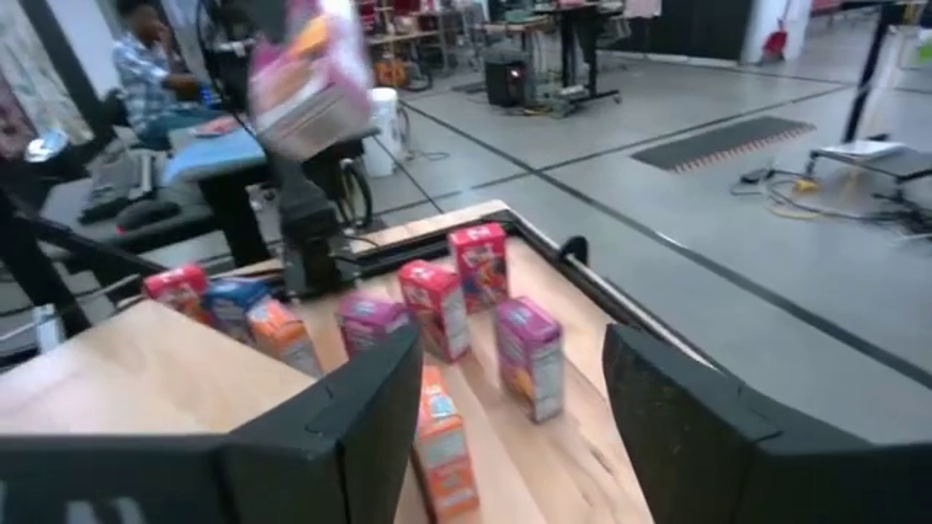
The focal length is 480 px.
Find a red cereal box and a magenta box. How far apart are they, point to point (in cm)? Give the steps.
Red cereal box: pixel (431, 290), depth ≈ 57.4 cm
Magenta box: pixel (370, 318), depth ≈ 53.1 cm
Offset in the image plane ≈ 7.1 cm
Depth offset = 57.4 - 53.1 = 4.3 cm
Total distance = sqrt(offset in the image plane^2 + depth offset^2) = sqrt(7.1^2 + 4.3^2) = 8.3 cm
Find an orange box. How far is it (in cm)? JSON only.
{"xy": [441, 451], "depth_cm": 39.7}
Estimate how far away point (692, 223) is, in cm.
266.7
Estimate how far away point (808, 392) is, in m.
1.580
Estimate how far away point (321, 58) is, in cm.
31.9
